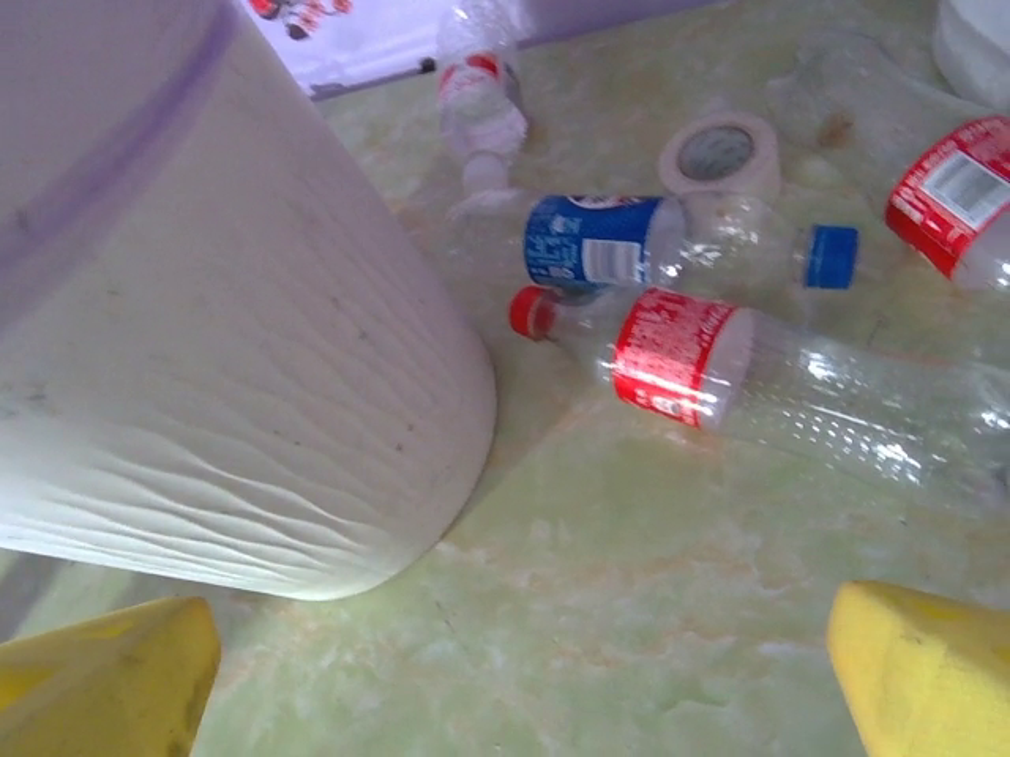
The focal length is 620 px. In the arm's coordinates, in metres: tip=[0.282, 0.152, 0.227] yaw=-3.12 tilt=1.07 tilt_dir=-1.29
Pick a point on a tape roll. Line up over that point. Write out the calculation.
Tape roll: pixel (728, 150)
Where the gripper would land: (739, 716)
Offset right in the image ≈ 0.061 m
Offset up in the image ≈ 0.283 m
Image right, in the arm's axes = (cos(yaw), sin(yaw)) = (cos(-3.12), sin(-3.12)) = (-1.000, -0.022)
Image up, in the arm's axes = (-sin(yaw), cos(yaw)) = (0.022, -1.000)
Move = offset right × image right + offset up × image up = 0.061 × (-1.000, -0.022) + 0.283 × (0.022, -1.000) = (-0.055, -0.284) m
Target = tip + move = (0.282, 0.152) + (-0.055, -0.284) = (0.227, -0.132) m
Distance to move = √((-0.055)² + (-0.284)²) = 0.289 m
Lined up before the move (within 0.02 m)? 0.289 ≥ 0.02, so no
